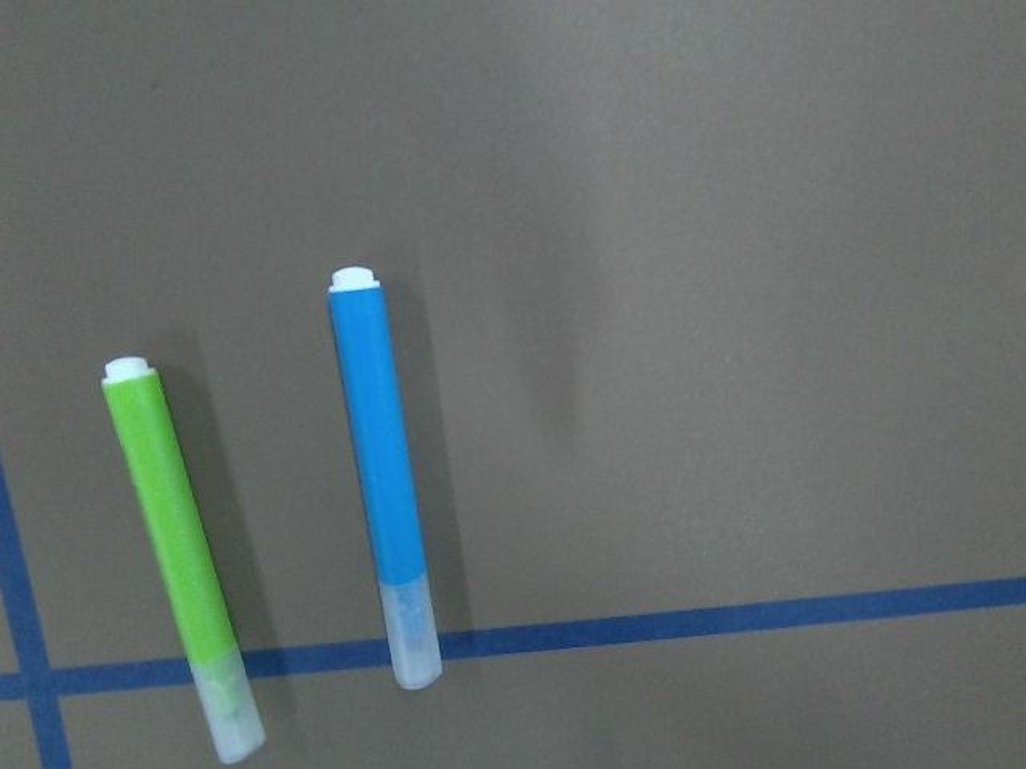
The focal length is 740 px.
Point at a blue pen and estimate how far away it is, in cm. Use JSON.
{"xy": [361, 337], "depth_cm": 21.7}
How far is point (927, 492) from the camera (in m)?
0.243
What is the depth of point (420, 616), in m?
0.232
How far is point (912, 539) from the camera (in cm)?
24.5
